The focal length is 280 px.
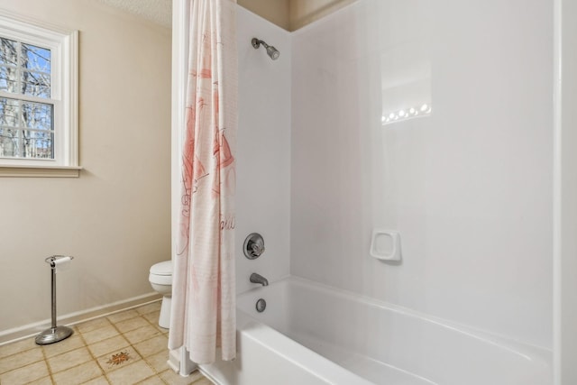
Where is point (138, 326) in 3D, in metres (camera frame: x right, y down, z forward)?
(-1.10, 0.98, 2.08)

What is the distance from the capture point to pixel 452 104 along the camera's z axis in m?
1.35

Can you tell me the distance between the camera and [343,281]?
1.76m

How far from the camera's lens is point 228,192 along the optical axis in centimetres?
126

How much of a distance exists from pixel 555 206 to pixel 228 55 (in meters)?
1.27

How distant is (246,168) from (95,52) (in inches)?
62.9

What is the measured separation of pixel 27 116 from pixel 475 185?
2.90 metres

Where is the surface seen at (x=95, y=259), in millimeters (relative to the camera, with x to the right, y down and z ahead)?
(-1516, 523, 2227)

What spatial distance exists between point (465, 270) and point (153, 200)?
94.0 inches

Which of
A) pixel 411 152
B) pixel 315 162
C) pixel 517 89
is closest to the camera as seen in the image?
pixel 517 89

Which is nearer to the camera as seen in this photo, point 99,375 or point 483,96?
point 483,96

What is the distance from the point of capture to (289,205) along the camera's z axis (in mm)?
2041

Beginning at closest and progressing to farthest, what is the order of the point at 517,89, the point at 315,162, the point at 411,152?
the point at 517,89 → the point at 411,152 → the point at 315,162

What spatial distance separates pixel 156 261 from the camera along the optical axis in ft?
8.41

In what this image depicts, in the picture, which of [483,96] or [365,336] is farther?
[365,336]

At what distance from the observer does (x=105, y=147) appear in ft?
7.46

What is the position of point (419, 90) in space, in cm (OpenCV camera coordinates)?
(67, -52, 145)

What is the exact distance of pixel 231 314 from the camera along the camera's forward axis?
125cm

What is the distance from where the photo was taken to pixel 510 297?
1.22 meters

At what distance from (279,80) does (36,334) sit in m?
2.40

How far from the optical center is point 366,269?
5.43ft

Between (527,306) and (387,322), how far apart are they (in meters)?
0.62

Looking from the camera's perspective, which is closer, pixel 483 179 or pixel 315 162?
pixel 483 179
